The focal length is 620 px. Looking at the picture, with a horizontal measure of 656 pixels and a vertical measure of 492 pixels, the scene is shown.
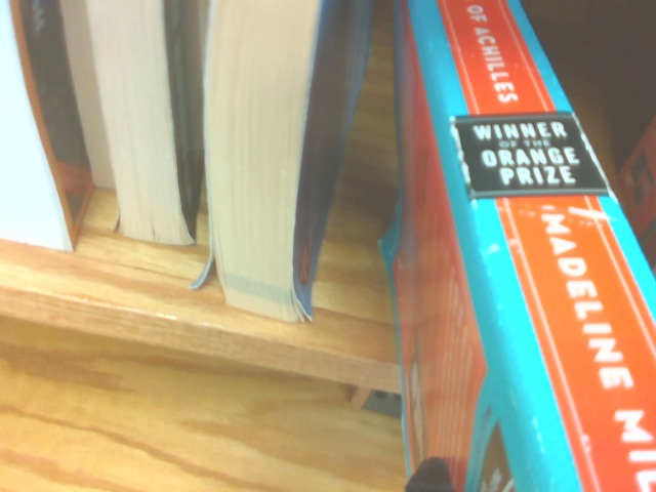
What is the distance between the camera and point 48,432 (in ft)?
1.718

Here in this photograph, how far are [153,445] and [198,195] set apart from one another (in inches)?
14.17

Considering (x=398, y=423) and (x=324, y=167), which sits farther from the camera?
(x=398, y=423)

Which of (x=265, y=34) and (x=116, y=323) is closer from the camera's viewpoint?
(x=265, y=34)

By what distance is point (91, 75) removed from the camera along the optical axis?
0.205 meters

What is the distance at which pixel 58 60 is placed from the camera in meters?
0.198

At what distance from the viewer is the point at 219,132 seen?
0.551ft

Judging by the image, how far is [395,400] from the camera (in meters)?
0.601

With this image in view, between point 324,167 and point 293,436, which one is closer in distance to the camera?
point 324,167

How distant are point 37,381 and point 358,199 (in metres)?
0.399

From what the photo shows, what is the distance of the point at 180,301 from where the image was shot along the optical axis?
0.738 ft

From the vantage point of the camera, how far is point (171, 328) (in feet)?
0.730

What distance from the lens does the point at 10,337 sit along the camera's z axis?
570 millimetres

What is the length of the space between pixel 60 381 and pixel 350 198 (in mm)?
390

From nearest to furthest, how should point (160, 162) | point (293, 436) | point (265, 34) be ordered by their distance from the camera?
1. point (265, 34)
2. point (160, 162)
3. point (293, 436)

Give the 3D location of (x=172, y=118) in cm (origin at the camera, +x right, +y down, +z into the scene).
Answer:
(-4.9, -3.8, 19.7)

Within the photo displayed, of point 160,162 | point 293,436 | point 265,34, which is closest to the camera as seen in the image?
point 265,34

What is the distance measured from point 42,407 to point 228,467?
16.6 cm

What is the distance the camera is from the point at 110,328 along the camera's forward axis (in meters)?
0.223

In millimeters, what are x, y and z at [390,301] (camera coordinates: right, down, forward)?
(25, 25, 254)

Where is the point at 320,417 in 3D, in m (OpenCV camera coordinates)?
(-0.009, 0.171, 0.600)

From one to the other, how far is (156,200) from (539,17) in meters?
0.338

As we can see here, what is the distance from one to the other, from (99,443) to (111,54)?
1.425 feet
